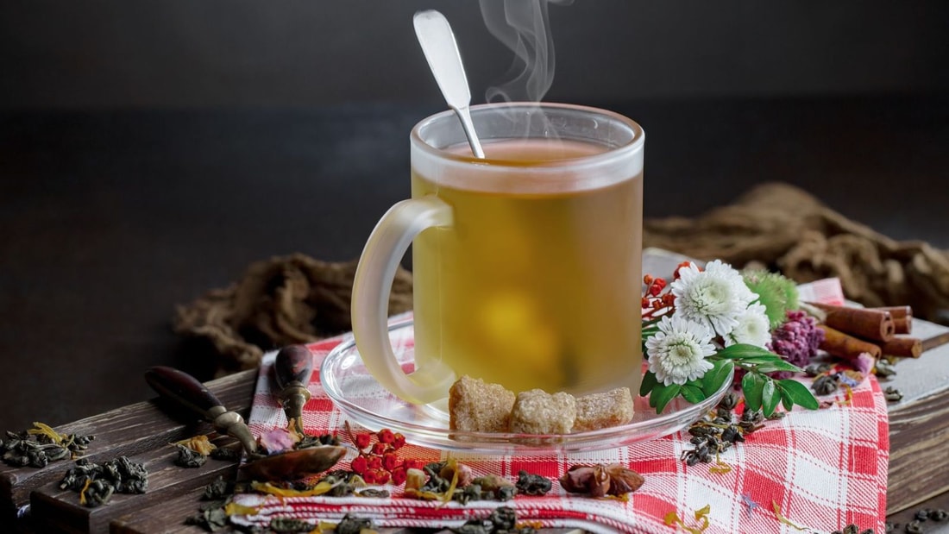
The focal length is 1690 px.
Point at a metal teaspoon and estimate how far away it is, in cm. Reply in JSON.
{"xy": [448, 68], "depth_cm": 60.8}
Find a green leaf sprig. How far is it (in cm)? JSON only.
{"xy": [750, 383], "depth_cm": 62.3}
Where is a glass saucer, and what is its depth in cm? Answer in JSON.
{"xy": [434, 417], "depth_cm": 60.7}
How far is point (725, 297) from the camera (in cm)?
62.9
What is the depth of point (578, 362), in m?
0.60
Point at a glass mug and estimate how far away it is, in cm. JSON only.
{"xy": [514, 254], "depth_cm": 58.6}
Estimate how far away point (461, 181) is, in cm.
58.4
